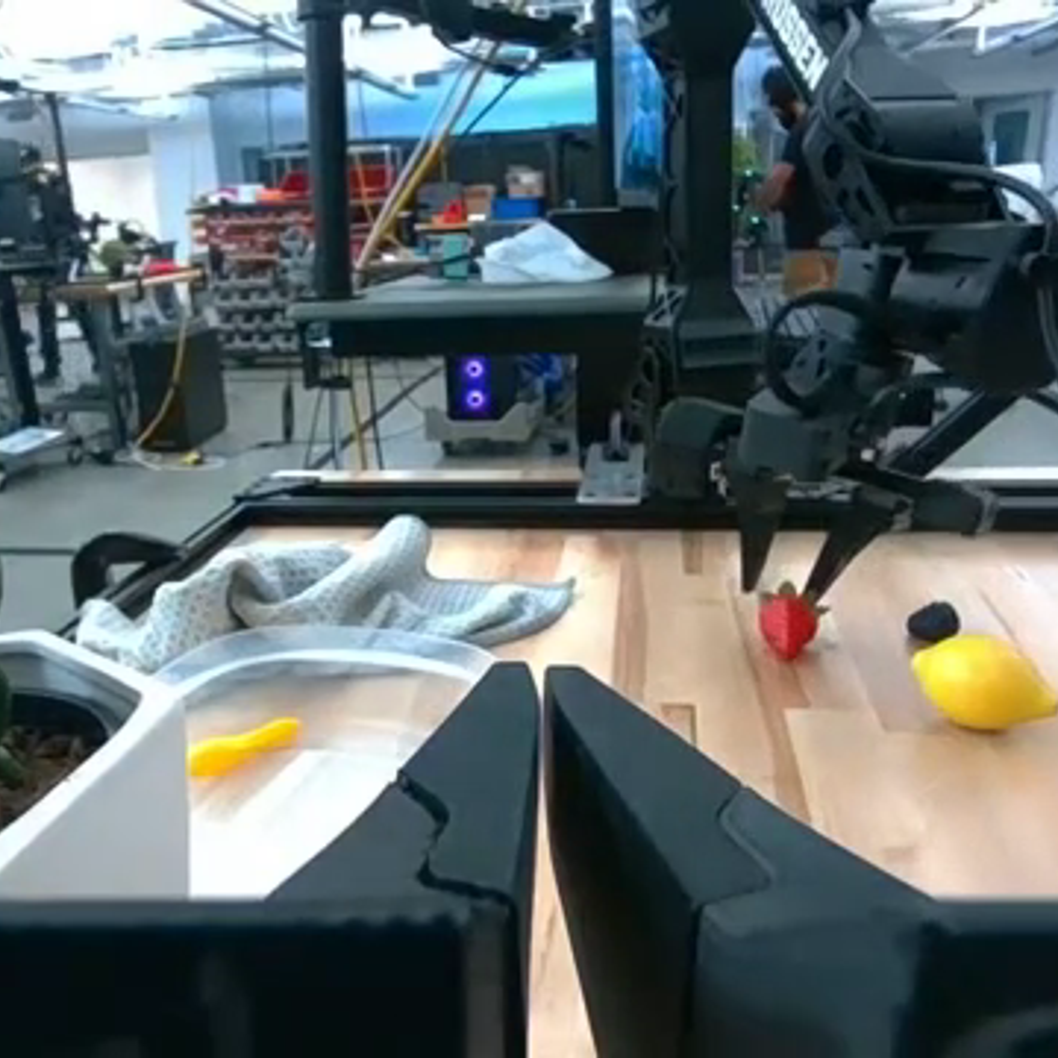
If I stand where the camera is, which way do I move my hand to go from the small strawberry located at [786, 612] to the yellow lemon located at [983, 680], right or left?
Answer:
right
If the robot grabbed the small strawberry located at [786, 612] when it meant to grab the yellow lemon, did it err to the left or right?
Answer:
left
